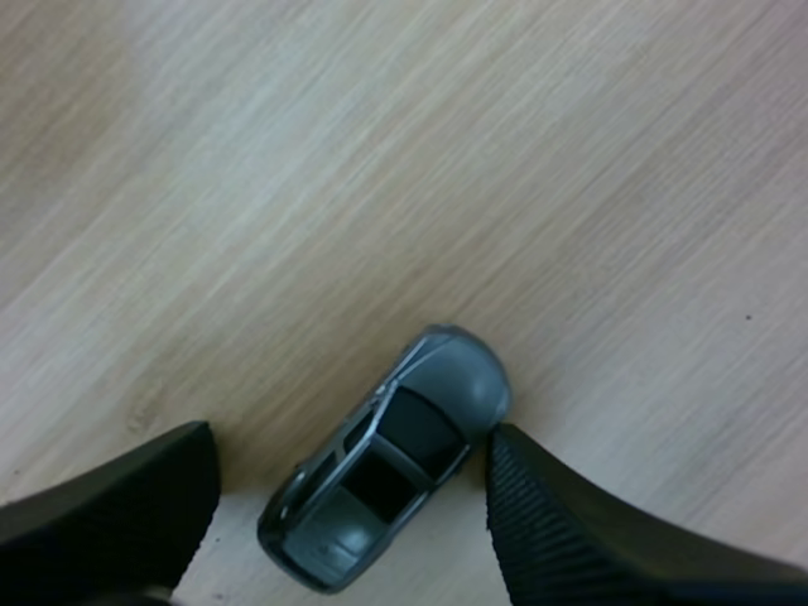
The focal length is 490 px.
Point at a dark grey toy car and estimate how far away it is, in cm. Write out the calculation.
Pixel: (332, 518)
Edges: (285, 569), (488, 347)
Size in pixels = sqrt((488 - 285)^2 + (569 - 347)^2) = 301 px
Real size ≈ 6.6 cm
Depth = focal length * real size / size in pixels = 490 * 6.6 / 301 = 10.7 cm
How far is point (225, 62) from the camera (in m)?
0.112
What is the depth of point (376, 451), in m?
0.105
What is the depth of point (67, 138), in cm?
11.1
